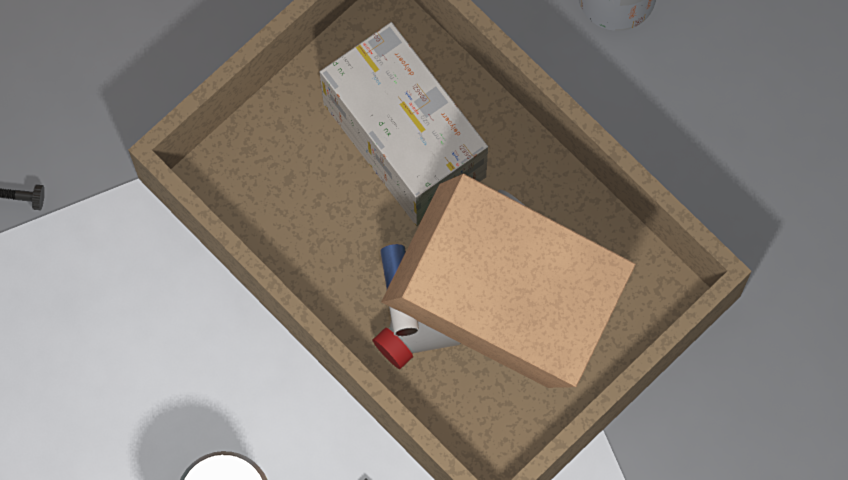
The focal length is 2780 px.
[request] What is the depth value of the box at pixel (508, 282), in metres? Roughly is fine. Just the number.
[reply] 1.9
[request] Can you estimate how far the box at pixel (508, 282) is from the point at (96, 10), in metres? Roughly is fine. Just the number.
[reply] 0.4
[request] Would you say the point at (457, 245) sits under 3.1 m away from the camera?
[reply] Yes
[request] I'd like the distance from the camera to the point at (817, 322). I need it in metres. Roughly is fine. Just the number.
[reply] 2.1
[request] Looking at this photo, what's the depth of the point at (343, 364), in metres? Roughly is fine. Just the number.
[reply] 2.0
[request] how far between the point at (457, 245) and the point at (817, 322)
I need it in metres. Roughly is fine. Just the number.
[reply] 0.3
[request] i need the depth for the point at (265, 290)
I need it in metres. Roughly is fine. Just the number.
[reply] 2.0
